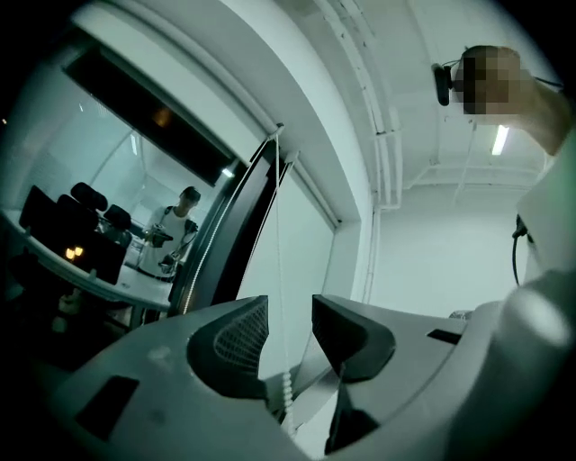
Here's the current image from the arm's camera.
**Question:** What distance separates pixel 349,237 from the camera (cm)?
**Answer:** 100.4

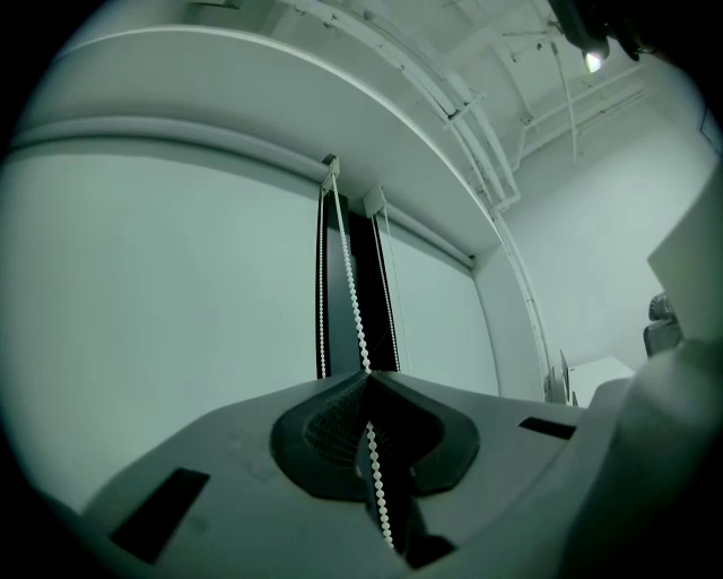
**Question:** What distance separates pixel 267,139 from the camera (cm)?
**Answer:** 24.8

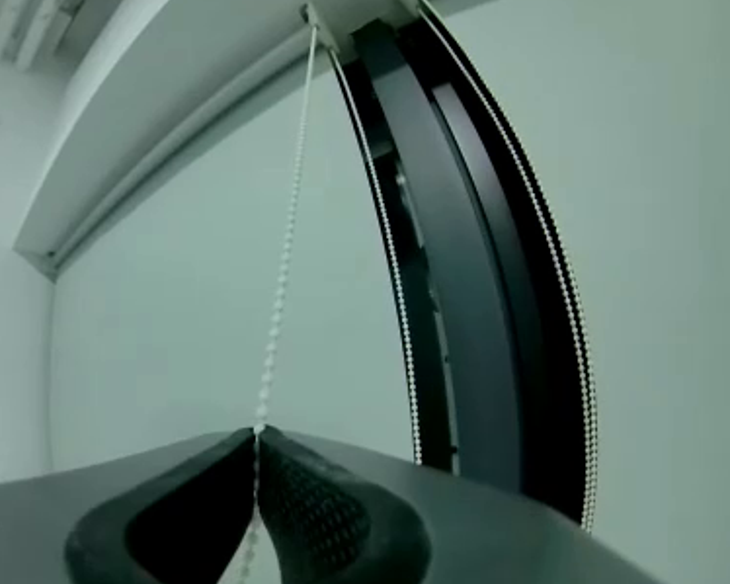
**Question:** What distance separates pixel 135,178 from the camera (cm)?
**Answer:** 52.3

